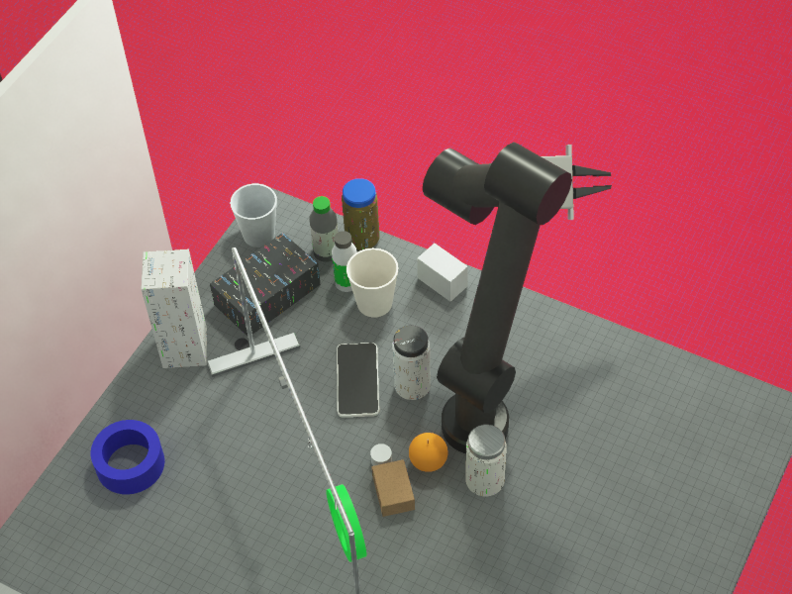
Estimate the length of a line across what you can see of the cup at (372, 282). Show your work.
Actual size ≈ 11.8 cm
Edge pixels: (372, 248), (372, 316)
Apparent size = 316 - 248 = 68 px
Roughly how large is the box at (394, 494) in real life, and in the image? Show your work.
Actual size ≈ 8.2 cm
Edge pixels: (387, 463), (399, 512)
Apparent size = sqrt((399 - 387)^2 + (512 - 463)^2) = 50 px
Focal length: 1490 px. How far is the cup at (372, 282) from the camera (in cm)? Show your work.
Depth = focal length * actual size / apparent size = 1490 * 11.8 / 68 = 258.6 cm
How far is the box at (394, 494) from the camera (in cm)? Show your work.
Depth = focal length * actual size / apparent size = 1490 * 8.2 / 50 = 244.4 cm
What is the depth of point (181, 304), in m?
2.420
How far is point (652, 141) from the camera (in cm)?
379.8
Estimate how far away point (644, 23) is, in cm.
405.6
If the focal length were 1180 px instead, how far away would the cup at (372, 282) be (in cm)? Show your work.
Depth = focal length * actual size / apparent size = 1180 * 11.8 / 68 = 204.8 cm
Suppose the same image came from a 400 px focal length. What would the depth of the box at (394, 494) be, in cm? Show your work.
Depth = focal length * actual size / apparent size = 400 * 8.2 / 50 = 65.6 cm
